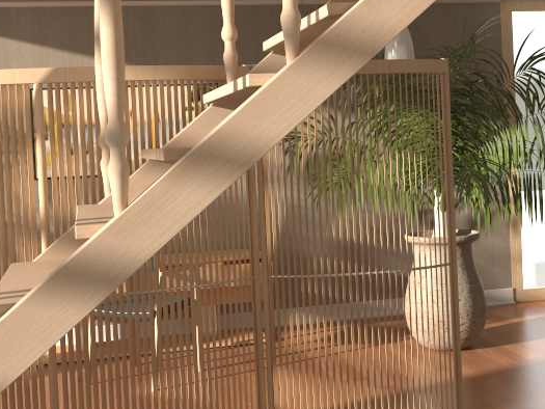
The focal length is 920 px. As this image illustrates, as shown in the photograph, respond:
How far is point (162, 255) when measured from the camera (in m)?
3.24

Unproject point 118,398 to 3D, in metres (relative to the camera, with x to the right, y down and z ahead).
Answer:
(-0.52, 0.66, 3.22)

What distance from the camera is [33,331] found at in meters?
2.08

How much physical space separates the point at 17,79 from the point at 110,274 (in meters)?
1.24

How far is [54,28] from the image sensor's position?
643cm

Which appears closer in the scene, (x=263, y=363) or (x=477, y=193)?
(x=263, y=363)

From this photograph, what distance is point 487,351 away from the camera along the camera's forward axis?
18.7 ft

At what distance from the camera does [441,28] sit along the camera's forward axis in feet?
23.0

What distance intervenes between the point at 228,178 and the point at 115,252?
0.31 m

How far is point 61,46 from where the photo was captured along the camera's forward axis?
645 centimetres

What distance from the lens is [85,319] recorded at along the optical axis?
3.18 m

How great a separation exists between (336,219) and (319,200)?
3.58 meters

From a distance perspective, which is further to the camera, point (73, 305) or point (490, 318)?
point (490, 318)

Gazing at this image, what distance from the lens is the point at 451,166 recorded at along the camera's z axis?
3.49 m

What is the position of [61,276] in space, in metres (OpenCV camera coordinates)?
(-0.47, 0.16, 2.08)

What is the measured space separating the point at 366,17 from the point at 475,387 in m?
3.20

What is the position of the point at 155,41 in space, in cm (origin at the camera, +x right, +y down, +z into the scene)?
(-84, -117, 657)

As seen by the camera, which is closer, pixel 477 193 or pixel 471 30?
pixel 477 193

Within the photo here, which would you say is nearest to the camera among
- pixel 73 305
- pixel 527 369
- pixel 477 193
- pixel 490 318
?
pixel 73 305

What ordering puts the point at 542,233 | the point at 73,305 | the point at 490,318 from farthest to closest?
the point at 542,233 > the point at 490,318 > the point at 73,305

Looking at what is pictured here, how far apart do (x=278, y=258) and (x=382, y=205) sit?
895 millimetres

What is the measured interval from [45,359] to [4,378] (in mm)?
4118

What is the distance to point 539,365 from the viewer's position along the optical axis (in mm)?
5285
